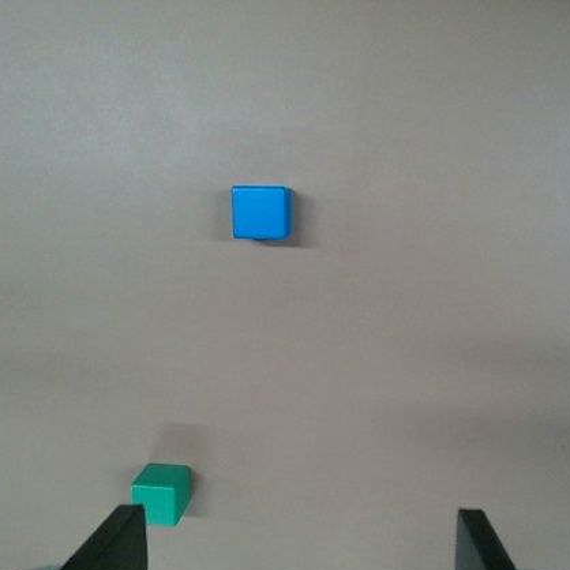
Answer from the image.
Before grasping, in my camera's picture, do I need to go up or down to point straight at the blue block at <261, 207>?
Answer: Up
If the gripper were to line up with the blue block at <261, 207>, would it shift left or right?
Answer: Left
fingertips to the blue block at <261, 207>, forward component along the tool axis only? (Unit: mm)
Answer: 355 millimeters
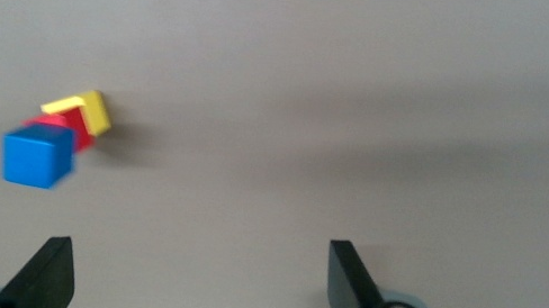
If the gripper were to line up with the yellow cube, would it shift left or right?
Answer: Left
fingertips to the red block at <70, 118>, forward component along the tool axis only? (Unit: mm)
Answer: 313 millimeters
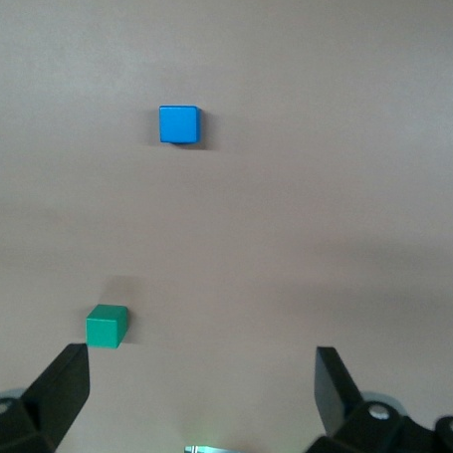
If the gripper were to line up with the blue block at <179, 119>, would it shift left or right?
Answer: Left
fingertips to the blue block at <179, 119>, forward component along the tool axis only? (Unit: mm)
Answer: 378 millimeters
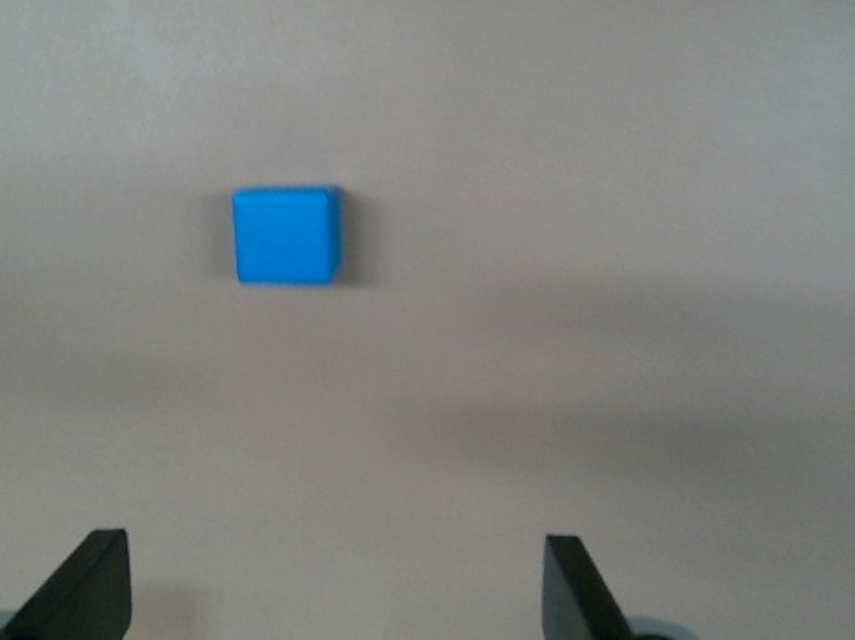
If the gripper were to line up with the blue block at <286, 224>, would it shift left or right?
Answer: Left
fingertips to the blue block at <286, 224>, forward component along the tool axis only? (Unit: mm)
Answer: 216 millimeters
